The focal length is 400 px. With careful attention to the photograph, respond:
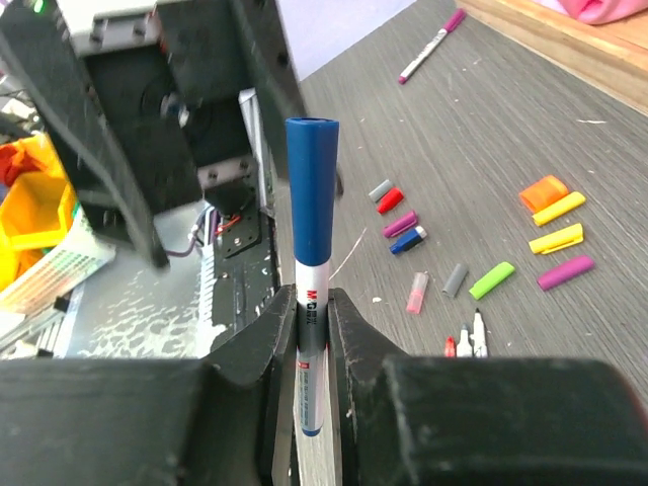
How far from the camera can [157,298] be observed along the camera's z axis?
2.083ft

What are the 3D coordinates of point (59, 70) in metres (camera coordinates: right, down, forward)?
(-0.109, -0.074, 0.165)

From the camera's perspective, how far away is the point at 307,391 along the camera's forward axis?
5.28 inches

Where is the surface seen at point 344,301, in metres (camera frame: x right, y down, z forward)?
(0.008, 0.017, 0.124)

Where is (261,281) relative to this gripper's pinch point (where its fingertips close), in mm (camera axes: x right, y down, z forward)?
(-72, 27, 371)

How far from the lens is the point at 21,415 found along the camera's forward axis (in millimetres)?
31

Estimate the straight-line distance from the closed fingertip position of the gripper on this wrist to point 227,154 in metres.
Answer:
0.126

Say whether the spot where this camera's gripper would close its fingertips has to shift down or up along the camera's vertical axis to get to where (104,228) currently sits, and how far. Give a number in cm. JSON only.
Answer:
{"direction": "up", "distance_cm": 2.7}

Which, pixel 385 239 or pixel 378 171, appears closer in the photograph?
pixel 385 239

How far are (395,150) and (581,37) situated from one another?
8.53 inches

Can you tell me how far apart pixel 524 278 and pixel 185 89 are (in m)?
0.301

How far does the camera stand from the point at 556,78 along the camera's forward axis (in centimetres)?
42.7

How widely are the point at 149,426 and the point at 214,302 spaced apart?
539 mm

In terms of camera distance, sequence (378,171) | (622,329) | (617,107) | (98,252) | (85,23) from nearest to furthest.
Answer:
(85,23) → (622,329) → (617,107) → (378,171) → (98,252)

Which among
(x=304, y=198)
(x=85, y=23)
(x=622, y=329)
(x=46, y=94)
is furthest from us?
(x=622, y=329)

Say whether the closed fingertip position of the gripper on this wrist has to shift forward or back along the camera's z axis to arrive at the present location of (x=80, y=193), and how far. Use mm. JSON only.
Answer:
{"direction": "forward", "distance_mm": 39}

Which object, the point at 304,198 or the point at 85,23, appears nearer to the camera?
the point at 304,198

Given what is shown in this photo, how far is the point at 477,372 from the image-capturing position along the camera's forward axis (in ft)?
0.110

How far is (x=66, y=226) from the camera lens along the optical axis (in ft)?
2.424

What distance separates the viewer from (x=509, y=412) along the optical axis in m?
0.031

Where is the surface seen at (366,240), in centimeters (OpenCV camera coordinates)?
(5.5, -0.8, 46.0)

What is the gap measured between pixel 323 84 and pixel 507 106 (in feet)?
1.146

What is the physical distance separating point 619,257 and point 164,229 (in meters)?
0.684

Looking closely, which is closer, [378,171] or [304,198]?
[304,198]

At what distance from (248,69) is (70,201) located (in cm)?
71.4

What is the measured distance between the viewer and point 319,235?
10.9cm

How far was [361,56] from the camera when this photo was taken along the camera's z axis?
67.5 cm
